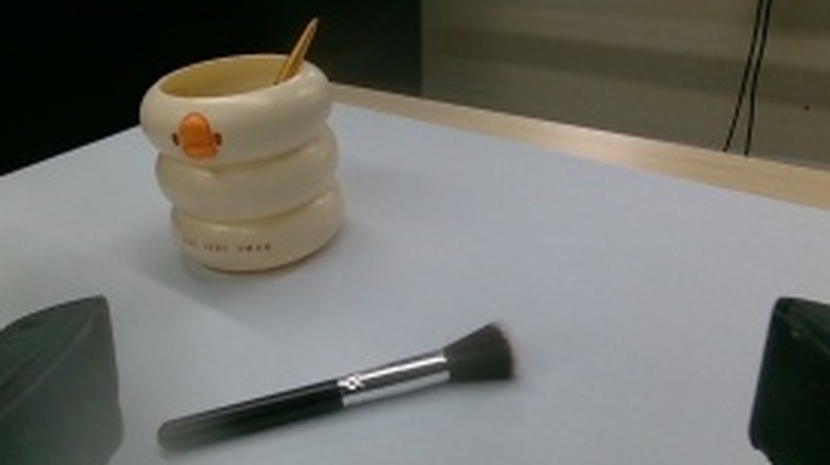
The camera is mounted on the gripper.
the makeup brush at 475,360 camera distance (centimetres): 27
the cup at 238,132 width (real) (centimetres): 10
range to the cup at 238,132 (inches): 13
